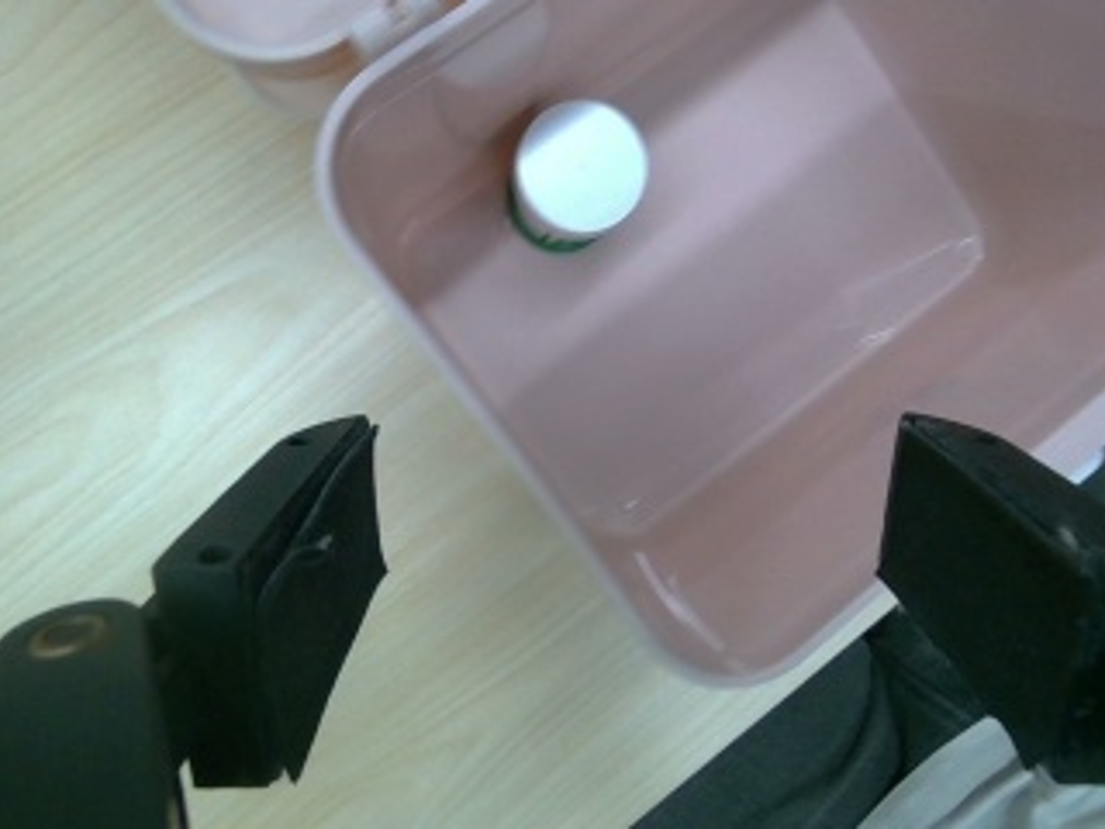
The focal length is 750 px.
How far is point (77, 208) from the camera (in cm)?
25.9
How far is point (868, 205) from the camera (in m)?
0.30
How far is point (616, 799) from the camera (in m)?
0.30
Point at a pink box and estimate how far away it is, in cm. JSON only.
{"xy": [723, 637], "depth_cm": 19.5}
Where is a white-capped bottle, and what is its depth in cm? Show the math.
Location: (578, 167)
Opposite edges: (512, 176), (647, 176)
Size in the image = 647 − 512 = 135 px
Physical size ≈ 4.2 cm
Distance = focal length × physical size ÷ size in the image = 750 × 4.2 ÷ 135 = 23.3 cm
